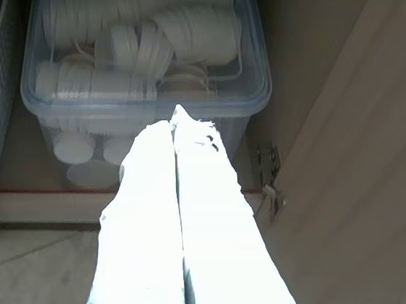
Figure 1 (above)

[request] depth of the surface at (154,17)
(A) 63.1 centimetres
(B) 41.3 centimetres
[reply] (A)
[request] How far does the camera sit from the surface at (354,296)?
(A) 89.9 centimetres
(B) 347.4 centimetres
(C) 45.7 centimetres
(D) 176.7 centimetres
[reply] (C)
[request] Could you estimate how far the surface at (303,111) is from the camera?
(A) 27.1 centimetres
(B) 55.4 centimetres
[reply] (B)
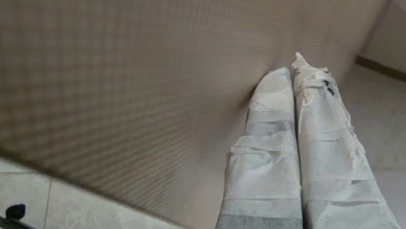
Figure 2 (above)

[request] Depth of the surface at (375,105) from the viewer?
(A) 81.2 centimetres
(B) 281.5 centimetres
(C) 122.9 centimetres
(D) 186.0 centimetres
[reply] (A)
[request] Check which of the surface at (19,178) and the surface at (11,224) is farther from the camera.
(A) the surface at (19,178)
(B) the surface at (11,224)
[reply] (A)
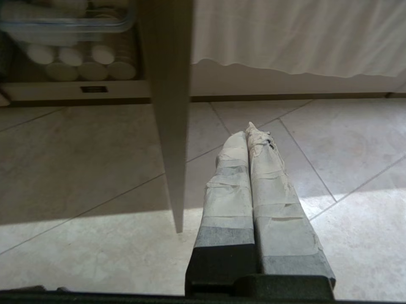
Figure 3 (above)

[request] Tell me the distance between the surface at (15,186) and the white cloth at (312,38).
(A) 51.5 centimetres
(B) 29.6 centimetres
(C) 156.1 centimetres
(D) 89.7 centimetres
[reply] (D)
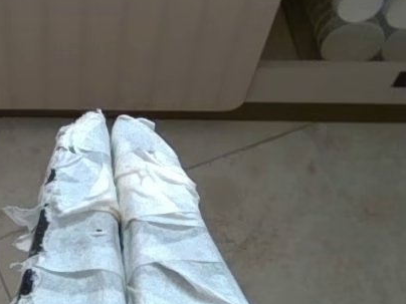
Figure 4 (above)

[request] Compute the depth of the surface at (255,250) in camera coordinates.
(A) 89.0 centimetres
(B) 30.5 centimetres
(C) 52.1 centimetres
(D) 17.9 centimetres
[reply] (A)
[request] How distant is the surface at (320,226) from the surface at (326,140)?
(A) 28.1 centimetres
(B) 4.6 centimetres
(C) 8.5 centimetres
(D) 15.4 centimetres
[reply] (D)
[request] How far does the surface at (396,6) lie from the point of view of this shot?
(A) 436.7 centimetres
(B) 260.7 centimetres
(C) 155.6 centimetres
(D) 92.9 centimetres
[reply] (D)
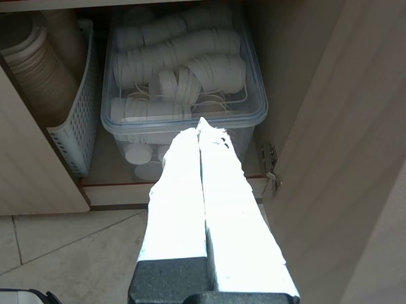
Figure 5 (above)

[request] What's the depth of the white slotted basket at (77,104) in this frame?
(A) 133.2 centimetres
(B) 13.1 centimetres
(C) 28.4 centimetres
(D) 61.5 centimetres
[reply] (D)
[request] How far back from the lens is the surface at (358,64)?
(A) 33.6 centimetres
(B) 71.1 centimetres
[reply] (A)
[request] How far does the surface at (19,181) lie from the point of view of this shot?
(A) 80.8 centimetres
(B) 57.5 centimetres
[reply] (B)
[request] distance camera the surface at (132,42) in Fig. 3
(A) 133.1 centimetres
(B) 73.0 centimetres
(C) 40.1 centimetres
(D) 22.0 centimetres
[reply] (B)
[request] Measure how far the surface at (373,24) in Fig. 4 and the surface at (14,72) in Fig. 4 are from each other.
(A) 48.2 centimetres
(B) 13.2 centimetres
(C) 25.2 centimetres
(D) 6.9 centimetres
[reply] (A)
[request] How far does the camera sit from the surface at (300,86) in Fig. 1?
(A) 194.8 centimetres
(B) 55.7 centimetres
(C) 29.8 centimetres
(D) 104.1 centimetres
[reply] (B)
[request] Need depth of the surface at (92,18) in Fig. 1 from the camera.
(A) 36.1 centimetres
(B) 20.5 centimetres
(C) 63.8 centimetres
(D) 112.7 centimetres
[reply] (C)
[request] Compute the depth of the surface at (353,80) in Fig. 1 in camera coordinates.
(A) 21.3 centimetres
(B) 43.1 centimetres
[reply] (B)
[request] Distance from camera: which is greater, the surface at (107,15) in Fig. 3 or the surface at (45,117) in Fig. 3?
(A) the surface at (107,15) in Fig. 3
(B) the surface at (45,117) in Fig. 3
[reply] (B)
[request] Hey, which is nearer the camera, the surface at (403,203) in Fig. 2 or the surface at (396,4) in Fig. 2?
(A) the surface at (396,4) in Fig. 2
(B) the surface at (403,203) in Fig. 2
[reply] (A)
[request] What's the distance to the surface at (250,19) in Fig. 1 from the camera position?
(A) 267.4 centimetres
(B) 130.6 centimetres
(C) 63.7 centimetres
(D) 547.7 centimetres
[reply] (C)
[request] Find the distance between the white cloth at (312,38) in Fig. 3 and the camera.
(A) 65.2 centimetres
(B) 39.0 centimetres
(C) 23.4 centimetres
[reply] (A)
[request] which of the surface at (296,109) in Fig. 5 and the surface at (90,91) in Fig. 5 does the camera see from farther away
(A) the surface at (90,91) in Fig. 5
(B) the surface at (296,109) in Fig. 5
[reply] (A)
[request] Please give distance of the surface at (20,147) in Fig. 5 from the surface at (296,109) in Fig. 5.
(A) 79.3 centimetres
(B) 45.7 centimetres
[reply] (B)
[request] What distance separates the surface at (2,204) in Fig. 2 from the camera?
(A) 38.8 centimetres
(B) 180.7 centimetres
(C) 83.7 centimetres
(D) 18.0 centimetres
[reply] (C)
